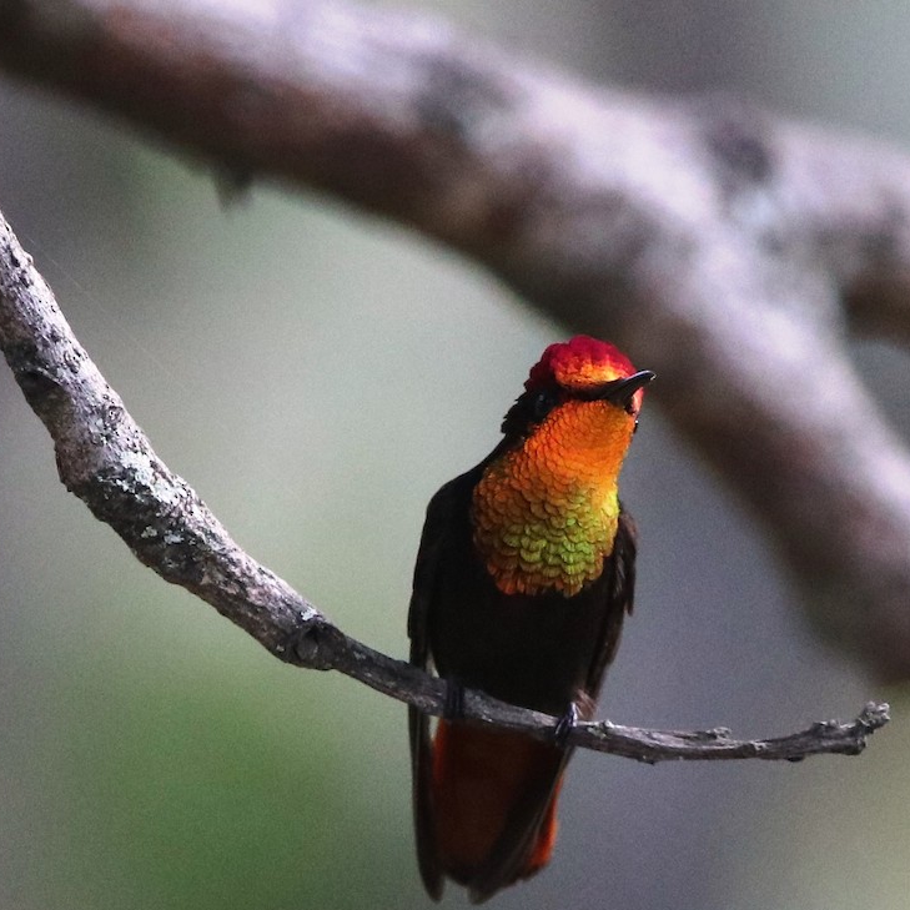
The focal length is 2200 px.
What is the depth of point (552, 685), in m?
0.297
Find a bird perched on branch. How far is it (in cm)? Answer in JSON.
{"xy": [521, 614], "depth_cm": 28.7}
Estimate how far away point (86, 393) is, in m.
0.263
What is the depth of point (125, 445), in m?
0.265
